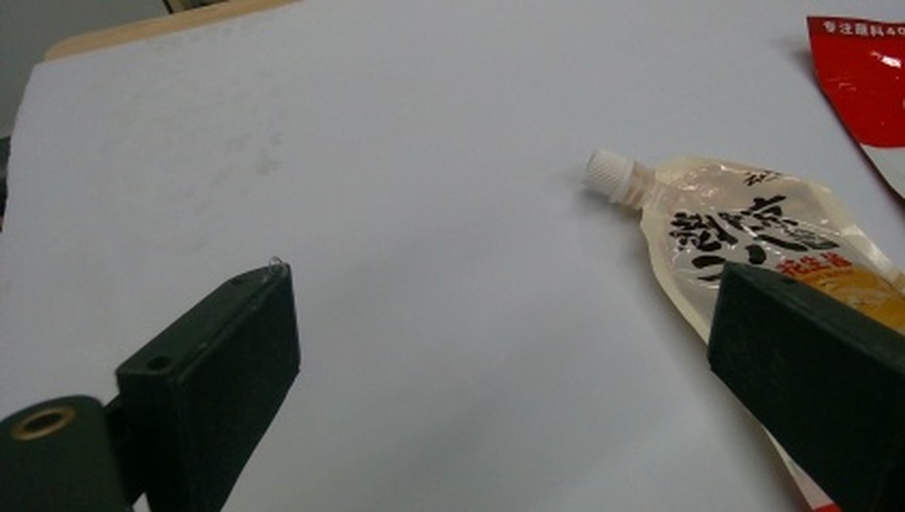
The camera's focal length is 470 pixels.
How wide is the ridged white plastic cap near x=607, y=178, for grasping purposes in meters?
Roughly 0.017 m
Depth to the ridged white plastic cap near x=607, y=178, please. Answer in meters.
Roughly 0.195 m
